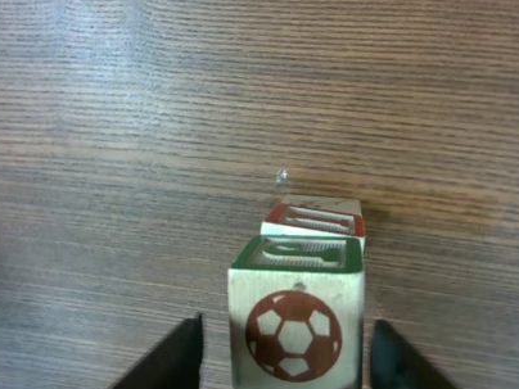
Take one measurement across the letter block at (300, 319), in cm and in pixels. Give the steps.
Physical size ≈ 2.9 cm
Edge pixels: (230, 319), (362, 319)
Apparent size = 362 − 230 = 132 px
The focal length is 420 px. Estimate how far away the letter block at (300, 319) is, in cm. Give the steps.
Depth = focal length × physical size / apparent size = 420 × 2.9 / 132 = 9.2 cm
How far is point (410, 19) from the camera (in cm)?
16.2
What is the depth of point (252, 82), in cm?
17.4
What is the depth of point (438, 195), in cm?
17.0
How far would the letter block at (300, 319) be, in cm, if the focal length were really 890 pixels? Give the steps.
Depth = focal length × physical size / apparent size = 890 × 2.9 / 132 = 19.6 cm
